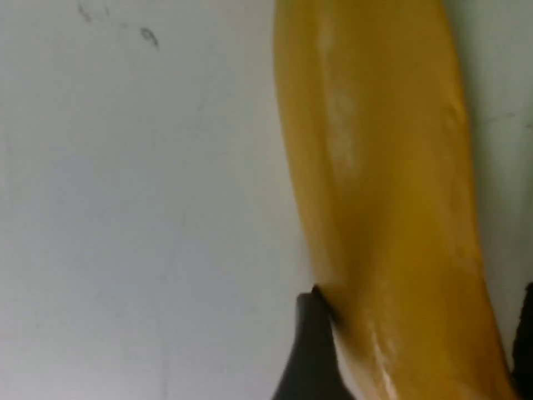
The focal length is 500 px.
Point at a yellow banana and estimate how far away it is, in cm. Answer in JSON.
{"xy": [379, 166], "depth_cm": 10.2}
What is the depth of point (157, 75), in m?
0.114
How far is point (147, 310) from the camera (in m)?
0.132
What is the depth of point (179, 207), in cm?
12.5
